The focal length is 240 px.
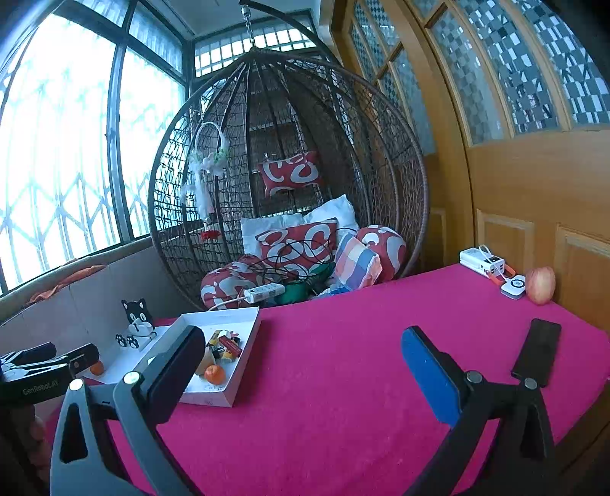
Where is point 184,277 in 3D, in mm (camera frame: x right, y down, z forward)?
(-425, 71, 768)

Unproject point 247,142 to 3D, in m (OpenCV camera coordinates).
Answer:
(-0.272, -0.573, 1.043)

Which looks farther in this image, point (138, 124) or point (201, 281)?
point (138, 124)

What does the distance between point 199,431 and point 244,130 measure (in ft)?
3.809

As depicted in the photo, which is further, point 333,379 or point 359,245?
point 359,245

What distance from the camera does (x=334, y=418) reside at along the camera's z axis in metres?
0.273

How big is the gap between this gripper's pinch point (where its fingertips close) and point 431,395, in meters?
0.079

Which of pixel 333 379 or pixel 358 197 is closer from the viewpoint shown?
pixel 333 379

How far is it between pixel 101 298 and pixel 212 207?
532 mm

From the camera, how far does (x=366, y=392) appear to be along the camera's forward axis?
307mm

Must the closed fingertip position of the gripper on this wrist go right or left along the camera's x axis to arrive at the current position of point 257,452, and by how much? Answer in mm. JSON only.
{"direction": "left", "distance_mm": 62}

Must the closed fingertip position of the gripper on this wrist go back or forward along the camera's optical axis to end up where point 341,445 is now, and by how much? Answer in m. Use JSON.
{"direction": "forward", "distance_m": 0.097}

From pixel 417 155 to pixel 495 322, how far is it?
1.769 ft

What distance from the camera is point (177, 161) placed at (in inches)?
31.68

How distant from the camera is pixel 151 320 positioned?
57.3cm

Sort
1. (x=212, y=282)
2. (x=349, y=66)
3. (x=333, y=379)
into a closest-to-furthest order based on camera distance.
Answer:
(x=333, y=379)
(x=212, y=282)
(x=349, y=66)

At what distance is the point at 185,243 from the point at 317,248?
0.568m

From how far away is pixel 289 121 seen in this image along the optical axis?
113.6cm

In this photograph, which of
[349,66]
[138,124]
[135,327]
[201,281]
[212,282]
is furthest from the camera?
[349,66]

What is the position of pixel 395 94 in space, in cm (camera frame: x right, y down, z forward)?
(41.4, -72.9, 80.5)

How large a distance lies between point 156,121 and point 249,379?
1.677m

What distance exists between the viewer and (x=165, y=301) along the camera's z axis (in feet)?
2.897

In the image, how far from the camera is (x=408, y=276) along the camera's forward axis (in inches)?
24.96

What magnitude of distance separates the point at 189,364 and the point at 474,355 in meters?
0.412

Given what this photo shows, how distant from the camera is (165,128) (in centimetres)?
129.9

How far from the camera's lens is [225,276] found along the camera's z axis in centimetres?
76.6

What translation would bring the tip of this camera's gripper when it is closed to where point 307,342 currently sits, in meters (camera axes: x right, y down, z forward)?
(0.009, 0.141, 0.343)
